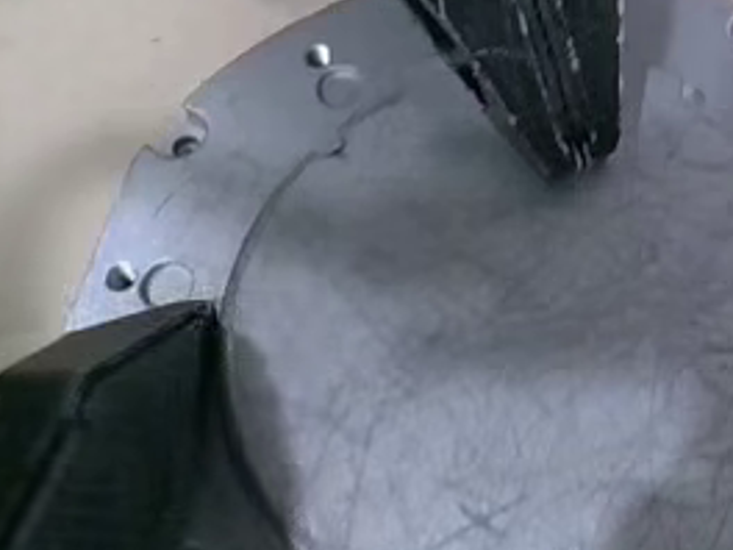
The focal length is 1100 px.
Is the round silver scratched metal lid at (551, 462) more than 0.06 metres from where the picture was taken?
Yep

quick check: the point at (698, 293) or the point at (101, 490) closer to cam?
The point at (101, 490)

From this vantage point, how far off is the point at (434, 84), in metres? A rough figure will do.
0.11 metres

I'm wondering how far the point at (434, 84) is from the round silver scratched metal lid at (551, 462). Measure in metres. A rough figure will do.
0.04 metres

The point at (148, 256) closer than 0.2 metres to the lens?
Yep

Could you estimate how far the point at (620, 384) is from the camera, in metres? A rough figure will do.
0.10 metres

